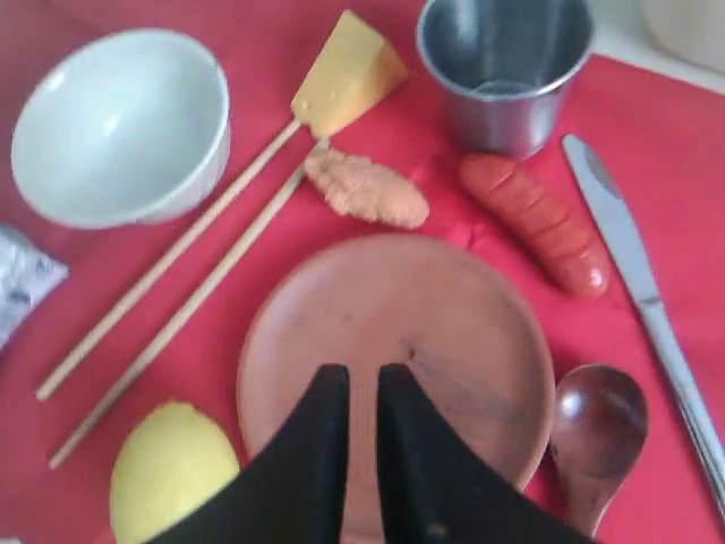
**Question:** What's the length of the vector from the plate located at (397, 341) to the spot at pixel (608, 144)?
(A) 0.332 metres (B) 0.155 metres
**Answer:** B

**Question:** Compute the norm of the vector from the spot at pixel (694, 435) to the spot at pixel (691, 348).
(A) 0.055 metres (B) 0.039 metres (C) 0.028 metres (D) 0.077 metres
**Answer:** B

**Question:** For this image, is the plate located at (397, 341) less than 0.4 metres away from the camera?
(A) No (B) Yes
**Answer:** B

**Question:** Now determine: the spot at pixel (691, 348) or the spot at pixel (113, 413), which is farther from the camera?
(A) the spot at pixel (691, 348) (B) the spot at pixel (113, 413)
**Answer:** B

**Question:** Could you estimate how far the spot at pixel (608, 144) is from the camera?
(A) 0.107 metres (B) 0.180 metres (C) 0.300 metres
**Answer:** C

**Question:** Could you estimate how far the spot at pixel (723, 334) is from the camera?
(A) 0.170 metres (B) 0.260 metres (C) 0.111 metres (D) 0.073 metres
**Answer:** B

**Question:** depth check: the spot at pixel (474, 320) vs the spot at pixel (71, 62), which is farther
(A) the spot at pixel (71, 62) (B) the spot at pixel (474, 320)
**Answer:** A

